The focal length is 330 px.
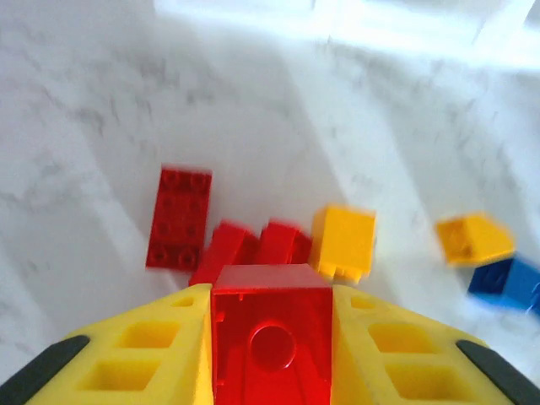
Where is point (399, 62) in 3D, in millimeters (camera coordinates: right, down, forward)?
(107, -114, 269)

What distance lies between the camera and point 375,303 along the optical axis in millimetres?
81

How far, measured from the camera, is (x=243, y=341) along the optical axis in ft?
0.274

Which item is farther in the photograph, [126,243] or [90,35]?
[90,35]

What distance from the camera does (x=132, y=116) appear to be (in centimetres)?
22.9

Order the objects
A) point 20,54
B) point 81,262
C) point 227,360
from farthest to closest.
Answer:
point 20,54
point 81,262
point 227,360

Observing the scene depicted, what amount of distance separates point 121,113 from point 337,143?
156 mm

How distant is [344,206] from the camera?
0.237m

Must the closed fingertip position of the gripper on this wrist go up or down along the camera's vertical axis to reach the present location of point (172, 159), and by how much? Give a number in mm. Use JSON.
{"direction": "up", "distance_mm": 58}

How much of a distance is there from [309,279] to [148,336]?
0.148 feet

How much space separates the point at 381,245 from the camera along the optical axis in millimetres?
235

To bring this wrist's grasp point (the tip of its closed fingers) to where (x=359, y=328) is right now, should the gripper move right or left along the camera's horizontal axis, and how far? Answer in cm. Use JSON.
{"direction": "right", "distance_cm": 1.8}

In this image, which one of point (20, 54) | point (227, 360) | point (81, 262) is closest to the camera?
point (227, 360)

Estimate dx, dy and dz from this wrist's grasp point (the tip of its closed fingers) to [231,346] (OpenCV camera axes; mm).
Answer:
(-10, 7, -12)

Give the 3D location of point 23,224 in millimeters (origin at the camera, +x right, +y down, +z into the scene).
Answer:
(-154, 15, 205)

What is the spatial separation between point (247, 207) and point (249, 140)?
0.049 metres

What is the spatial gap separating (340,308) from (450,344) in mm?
24

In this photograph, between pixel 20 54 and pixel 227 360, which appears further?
pixel 20 54

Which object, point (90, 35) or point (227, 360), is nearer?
point (227, 360)

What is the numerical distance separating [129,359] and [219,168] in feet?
0.587

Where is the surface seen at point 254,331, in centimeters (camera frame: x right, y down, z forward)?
(-0.4, 3.3, 8.3)

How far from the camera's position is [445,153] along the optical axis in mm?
258

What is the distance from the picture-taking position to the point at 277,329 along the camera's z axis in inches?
3.29

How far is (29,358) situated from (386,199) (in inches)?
9.83

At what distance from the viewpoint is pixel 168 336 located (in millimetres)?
71

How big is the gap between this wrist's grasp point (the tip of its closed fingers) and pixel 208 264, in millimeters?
99

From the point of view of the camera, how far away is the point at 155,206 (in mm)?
198
